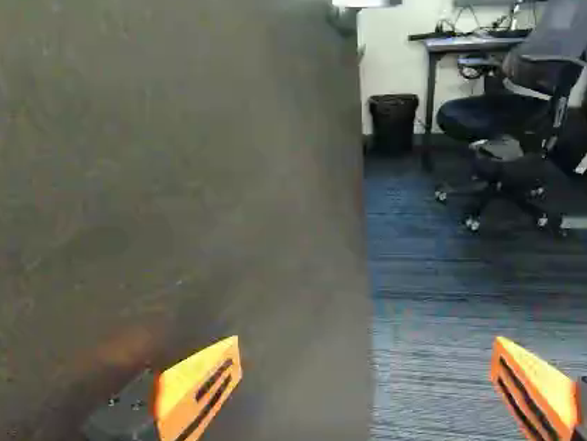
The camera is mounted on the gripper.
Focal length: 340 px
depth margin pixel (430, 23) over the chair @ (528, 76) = 95 centimetres.
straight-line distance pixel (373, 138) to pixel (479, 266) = 174 centimetres.
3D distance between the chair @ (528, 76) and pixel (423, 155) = 112 centimetres.
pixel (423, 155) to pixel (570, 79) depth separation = 130 centimetres.
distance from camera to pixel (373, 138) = 287 centimetres.
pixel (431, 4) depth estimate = 236 centimetres.
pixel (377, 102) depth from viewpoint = 260 centimetres.
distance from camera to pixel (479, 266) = 138 centimetres.
